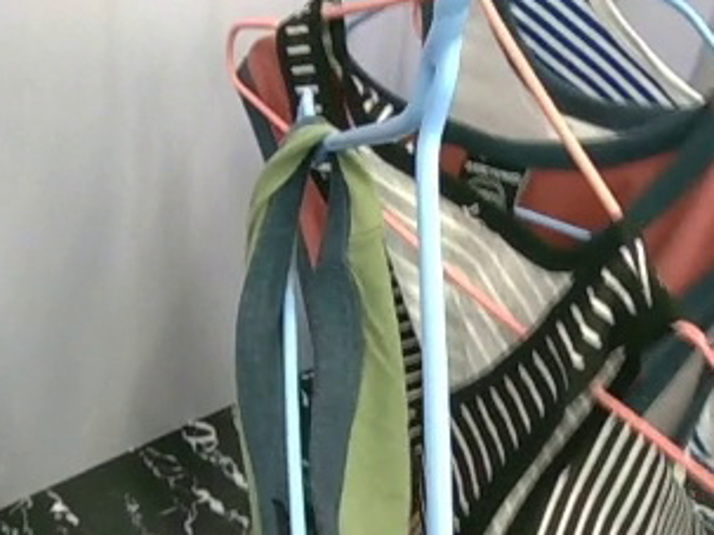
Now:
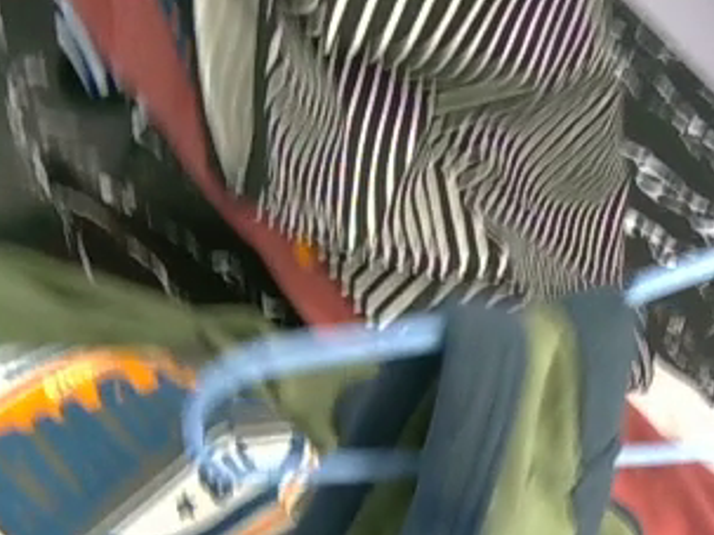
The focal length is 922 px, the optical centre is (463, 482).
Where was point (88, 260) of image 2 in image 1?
out of view
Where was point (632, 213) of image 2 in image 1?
out of view
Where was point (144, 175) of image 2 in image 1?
out of view
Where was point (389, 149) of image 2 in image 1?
out of view
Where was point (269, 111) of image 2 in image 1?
out of view
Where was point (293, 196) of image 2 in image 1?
out of view
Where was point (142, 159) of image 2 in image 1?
out of view
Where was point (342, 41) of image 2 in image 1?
out of view
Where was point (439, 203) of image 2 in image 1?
out of view
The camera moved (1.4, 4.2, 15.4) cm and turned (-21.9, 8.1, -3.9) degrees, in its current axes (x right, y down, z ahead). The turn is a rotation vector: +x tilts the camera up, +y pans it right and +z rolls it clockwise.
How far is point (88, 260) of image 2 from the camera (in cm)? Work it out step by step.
Same point in image 1: out of view, so can't triangulate
Depth ≈ 46.9 cm
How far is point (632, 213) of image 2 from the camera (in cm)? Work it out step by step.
Same point in image 1: out of view, so can't triangulate
Depth ≈ 62.5 cm
